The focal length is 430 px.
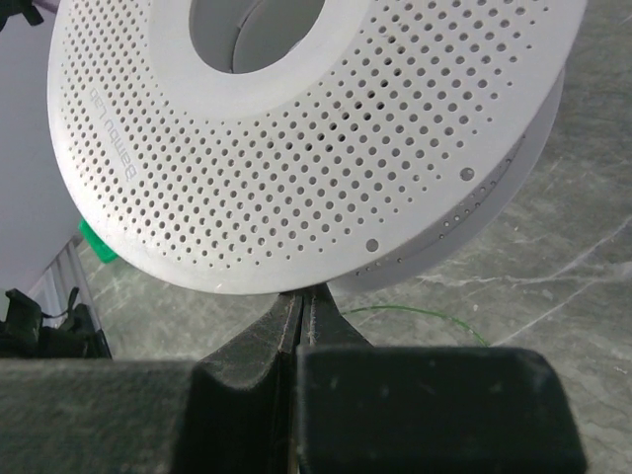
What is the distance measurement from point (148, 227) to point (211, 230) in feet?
0.078

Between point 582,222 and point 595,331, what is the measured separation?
0.086 meters

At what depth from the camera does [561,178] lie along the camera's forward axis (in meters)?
0.353

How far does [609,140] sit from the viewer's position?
0.343m

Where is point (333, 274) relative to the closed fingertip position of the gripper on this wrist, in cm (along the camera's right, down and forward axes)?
(0.7, -0.8, -3.3)

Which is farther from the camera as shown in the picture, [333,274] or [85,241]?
[85,241]

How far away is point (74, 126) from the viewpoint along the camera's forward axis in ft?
0.536

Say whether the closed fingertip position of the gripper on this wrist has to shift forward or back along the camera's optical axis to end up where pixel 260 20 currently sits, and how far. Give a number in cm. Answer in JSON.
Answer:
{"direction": "forward", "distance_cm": 2.1}

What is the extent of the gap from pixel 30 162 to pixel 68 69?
68.4 cm

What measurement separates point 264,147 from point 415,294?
0.284 metres

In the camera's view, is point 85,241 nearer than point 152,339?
No

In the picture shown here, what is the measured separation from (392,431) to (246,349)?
0.194ft

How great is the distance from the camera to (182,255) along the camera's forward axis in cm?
13.4

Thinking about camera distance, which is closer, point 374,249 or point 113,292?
point 374,249

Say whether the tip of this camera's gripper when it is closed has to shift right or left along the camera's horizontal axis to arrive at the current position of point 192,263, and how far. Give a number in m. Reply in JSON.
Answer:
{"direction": "left", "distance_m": 0.036}

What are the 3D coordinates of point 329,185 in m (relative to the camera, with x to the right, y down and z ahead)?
(0.004, -0.014, 0.119)

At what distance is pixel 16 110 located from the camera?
0.685 m

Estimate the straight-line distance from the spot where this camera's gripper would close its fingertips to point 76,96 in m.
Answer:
0.118

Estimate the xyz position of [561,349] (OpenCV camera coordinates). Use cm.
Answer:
(17.4, 7.9, 29.8)

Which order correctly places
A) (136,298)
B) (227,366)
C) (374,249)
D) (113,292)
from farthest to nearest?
(113,292), (136,298), (374,249), (227,366)

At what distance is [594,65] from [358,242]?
1.295ft

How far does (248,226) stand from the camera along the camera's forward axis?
12.7cm

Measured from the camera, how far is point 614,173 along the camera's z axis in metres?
0.330

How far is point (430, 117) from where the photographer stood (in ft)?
0.371

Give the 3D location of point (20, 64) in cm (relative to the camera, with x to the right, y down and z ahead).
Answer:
(-45.4, -26.5, 66.0)

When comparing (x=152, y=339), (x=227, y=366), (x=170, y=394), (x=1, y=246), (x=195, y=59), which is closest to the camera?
(x=170, y=394)

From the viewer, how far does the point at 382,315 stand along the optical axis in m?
0.389
